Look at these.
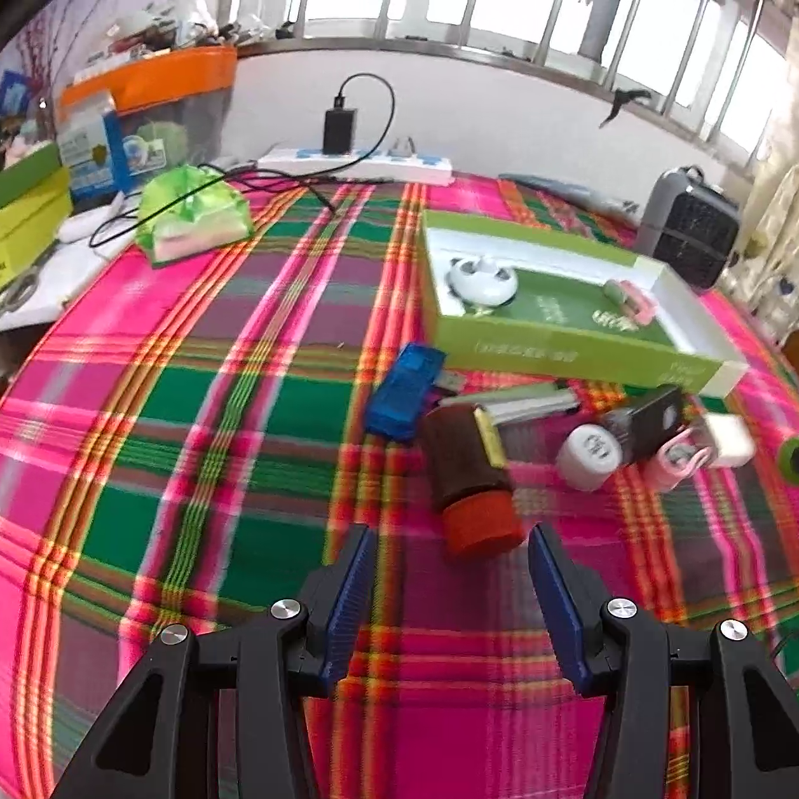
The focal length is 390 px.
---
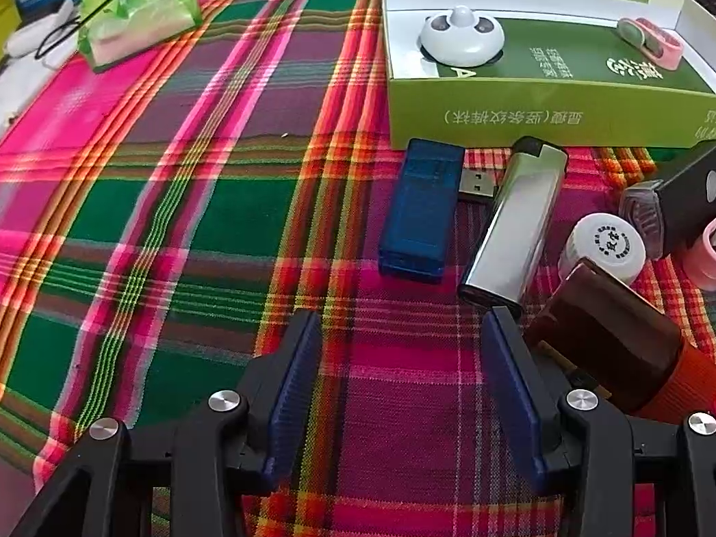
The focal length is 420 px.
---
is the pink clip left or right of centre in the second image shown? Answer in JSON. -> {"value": "right"}
